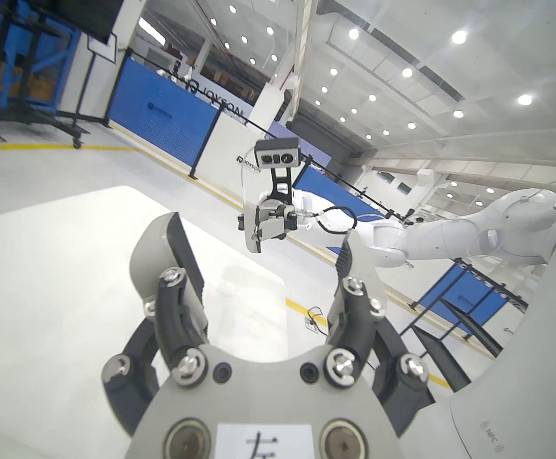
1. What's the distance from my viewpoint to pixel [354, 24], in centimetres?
approximately 352.7 centimetres
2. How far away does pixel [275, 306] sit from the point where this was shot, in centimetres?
approximately 57.0 centimetres
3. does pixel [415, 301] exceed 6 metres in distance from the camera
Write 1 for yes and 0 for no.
0
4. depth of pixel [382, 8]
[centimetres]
approximately 276.2 centimetres
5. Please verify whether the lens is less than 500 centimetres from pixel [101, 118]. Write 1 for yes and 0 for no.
1
